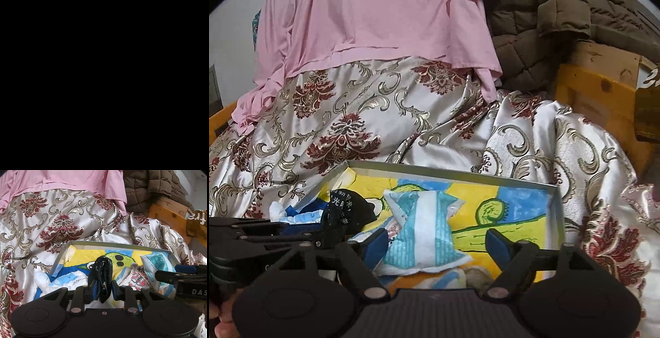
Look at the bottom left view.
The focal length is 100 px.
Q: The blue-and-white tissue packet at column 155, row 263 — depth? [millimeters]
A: 162
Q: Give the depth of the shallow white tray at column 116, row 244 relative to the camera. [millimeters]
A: 291
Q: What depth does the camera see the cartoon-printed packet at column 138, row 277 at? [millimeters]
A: 185
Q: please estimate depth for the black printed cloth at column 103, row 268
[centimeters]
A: 15.5
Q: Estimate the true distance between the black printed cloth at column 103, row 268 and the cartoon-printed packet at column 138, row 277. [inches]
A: 3.1
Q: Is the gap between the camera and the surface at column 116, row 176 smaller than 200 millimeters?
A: No
